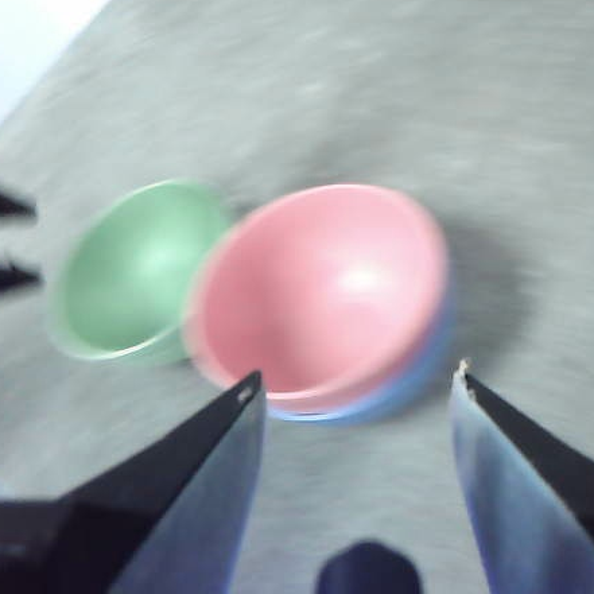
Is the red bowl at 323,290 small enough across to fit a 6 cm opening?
nope
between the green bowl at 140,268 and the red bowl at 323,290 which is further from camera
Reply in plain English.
I'd go with the green bowl.
